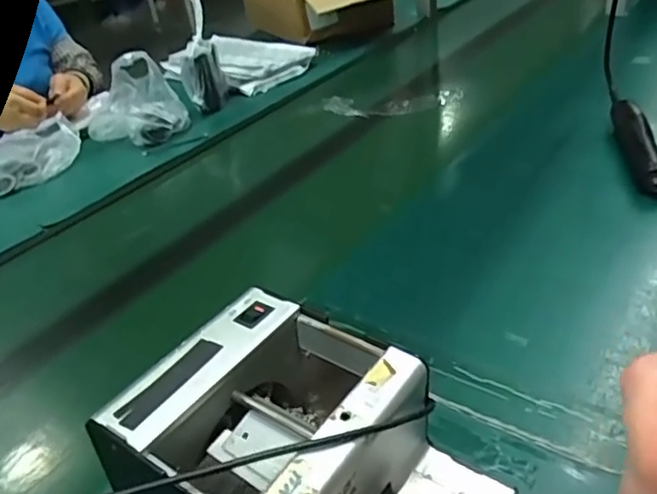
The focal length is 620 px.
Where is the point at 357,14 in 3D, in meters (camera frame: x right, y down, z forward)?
(0.066, -0.518, 1.380)

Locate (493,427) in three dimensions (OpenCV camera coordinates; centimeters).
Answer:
(12.2, 13.4, 45.9)

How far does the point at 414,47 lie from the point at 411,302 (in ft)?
2.107

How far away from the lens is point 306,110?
3.554 ft

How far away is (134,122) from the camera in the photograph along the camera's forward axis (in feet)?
3.240

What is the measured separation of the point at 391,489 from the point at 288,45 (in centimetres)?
111.4

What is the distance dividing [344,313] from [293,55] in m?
0.807

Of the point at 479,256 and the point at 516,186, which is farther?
the point at 479,256

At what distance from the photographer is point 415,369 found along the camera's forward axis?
31.9 cm

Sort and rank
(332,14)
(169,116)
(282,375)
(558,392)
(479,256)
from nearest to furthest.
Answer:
(282,375), (558,392), (169,116), (479,256), (332,14)

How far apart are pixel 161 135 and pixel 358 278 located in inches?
18.34

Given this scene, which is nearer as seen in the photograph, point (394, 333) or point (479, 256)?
point (394, 333)

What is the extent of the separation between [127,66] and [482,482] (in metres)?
0.933

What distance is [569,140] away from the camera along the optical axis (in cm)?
92.8

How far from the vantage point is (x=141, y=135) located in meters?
1.002

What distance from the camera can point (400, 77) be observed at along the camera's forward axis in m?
1.462

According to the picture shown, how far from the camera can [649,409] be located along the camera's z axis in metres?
0.162

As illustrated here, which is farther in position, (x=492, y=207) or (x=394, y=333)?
(x=492, y=207)

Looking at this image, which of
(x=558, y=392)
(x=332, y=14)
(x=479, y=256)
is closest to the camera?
(x=558, y=392)

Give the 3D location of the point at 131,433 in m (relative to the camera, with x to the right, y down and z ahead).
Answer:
(-0.094, 0.089, 0.293)

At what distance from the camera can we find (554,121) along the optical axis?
0.929 metres

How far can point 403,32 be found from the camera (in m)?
1.454

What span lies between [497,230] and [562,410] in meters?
0.668
